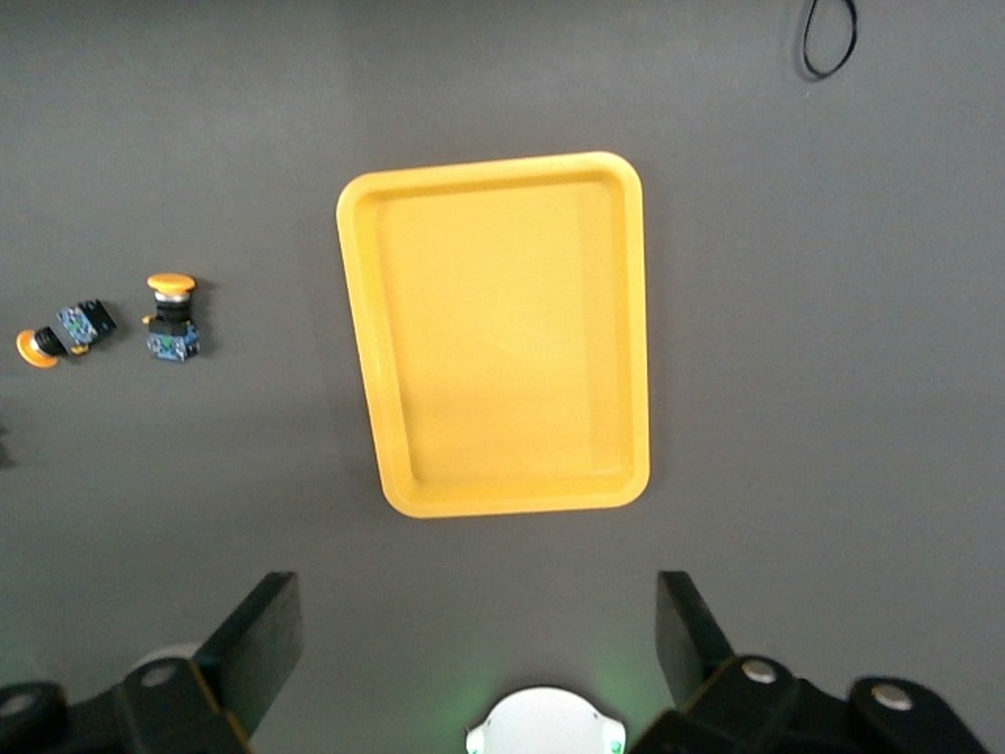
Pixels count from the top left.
Could a parallel gripper set to 60 cm close around the yellow tray at x=497, y=274?
(A) Yes (B) No
(A) Yes
From this vantage point, how far off is the yellow tray at x=497, y=274?
(A) 141.5 cm (B) 89.7 cm (C) 56.8 cm (D) 223.3 cm
(C) 56.8 cm
